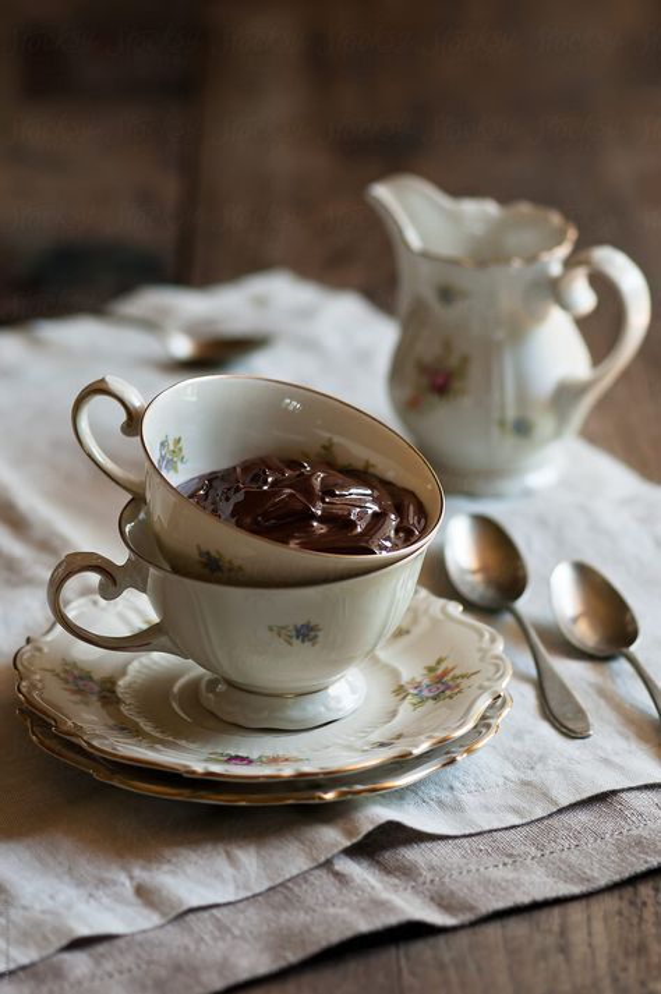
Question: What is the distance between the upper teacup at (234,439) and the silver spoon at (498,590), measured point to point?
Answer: 4.5 in.

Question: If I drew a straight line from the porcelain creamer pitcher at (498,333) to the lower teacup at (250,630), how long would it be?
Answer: 9.4 in.

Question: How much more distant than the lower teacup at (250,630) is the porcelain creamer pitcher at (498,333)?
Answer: 7.9 in.

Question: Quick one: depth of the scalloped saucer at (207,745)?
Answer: 22.8 in.

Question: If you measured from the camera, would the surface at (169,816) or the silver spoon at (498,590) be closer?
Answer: The surface at (169,816).

